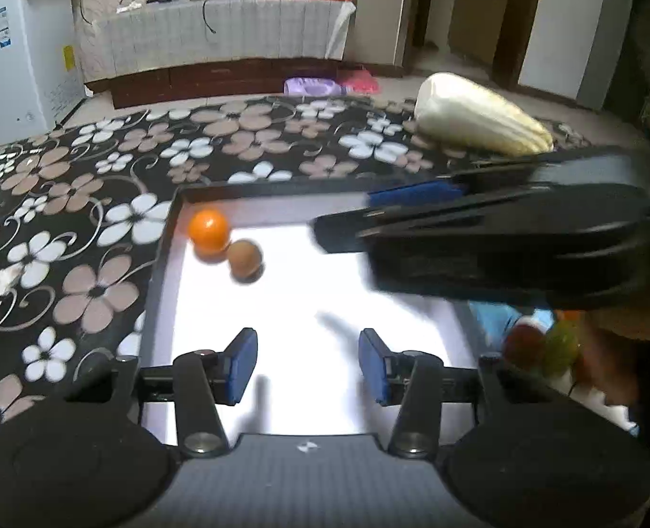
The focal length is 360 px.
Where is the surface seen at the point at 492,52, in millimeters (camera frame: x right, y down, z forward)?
(1439, -1770, 2375)

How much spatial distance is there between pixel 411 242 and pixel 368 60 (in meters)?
2.218

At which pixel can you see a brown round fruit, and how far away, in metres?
(244,256), 0.227 metres

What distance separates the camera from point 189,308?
0.717 feet

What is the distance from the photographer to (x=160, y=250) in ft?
0.653

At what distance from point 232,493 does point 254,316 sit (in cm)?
17.6

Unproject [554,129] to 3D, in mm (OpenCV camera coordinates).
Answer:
(444, -253, 544)

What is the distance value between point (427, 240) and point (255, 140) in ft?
1.086

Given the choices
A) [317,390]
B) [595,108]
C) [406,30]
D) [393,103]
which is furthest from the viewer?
[595,108]

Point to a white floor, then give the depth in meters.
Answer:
(310,288), 0.239 meters

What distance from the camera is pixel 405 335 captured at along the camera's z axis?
21.8 cm

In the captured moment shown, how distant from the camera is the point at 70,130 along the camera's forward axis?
15.34 inches

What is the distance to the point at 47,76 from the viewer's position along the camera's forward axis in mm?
1124

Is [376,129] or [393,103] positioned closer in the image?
[376,129]

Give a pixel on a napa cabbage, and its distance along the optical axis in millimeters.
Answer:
(481, 119), 373 millimeters

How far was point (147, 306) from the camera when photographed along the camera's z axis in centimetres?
17.2

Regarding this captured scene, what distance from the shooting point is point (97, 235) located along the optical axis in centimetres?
25.7

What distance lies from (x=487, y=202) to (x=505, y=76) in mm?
2902

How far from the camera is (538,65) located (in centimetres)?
208.8

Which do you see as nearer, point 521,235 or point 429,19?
point 521,235
